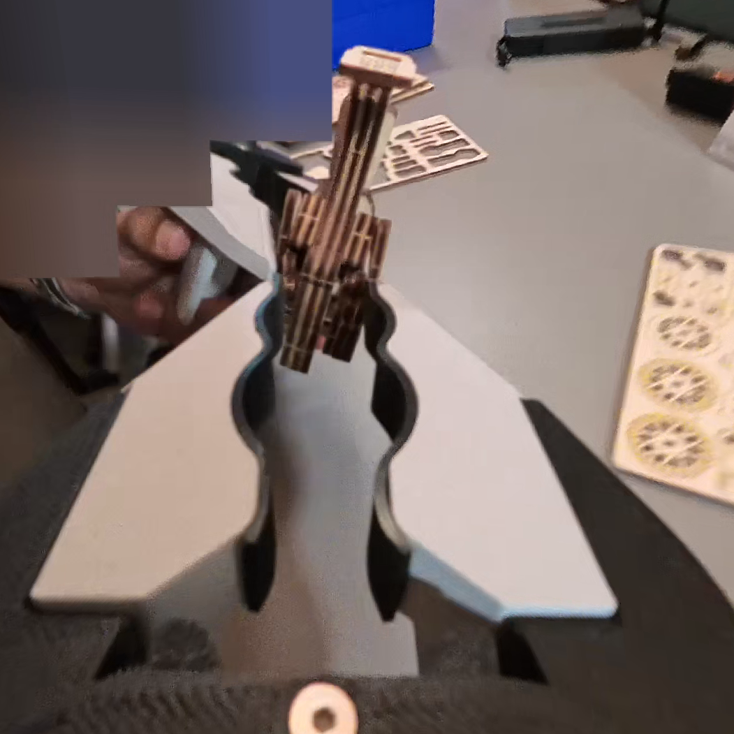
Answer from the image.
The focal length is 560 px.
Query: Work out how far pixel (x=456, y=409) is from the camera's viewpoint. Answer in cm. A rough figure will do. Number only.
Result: 9
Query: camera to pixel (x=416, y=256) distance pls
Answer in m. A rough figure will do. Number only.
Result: 0.37
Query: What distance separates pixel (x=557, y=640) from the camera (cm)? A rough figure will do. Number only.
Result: 6
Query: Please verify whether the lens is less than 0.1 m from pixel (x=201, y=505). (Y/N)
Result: Y.
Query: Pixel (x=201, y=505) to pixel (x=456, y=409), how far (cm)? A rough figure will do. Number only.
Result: 4
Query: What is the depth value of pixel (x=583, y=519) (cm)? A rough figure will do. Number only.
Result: 8
